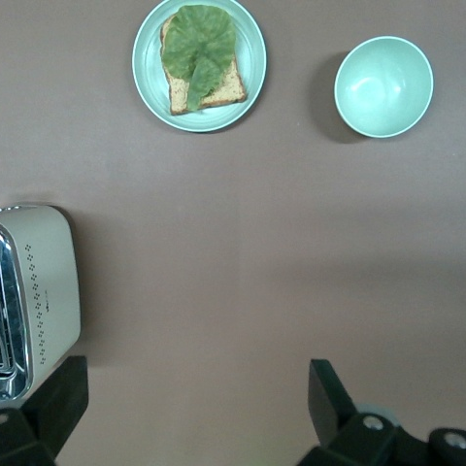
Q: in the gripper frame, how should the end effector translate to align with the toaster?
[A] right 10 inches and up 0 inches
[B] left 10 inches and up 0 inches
[B]
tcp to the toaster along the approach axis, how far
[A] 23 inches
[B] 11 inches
[B]
